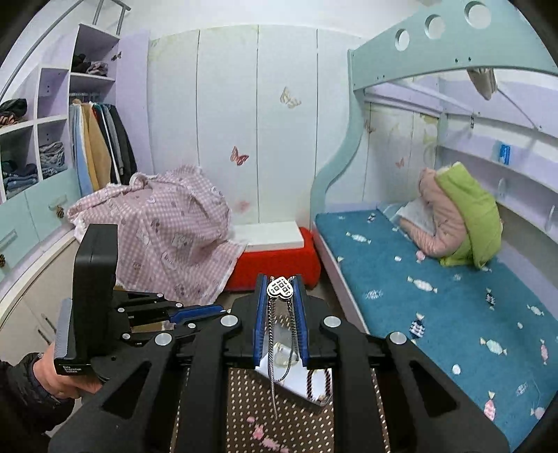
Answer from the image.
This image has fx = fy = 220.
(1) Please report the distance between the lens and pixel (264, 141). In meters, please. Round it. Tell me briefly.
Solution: The range from the camera to pixel (264, 141) is 1.34 metres.
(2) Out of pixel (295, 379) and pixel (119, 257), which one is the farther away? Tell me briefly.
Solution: Measured from the camera, the farther of pixel (295, 379) and pixel (119, 257) is pixel (119, 257).
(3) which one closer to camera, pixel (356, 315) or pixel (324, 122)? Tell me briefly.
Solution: Looking at pixel (356, 315) and pixel (324, 122), what sits nearer the lens is pixel (356, 315).
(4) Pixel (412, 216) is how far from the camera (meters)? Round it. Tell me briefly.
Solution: Pixel (412, 216) has a depth from the camera of 1.20 metres.
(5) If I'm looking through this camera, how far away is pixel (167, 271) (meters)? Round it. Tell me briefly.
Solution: Relative to the camera, pixel (167, 271) sits at a depth of 0.79 metres.
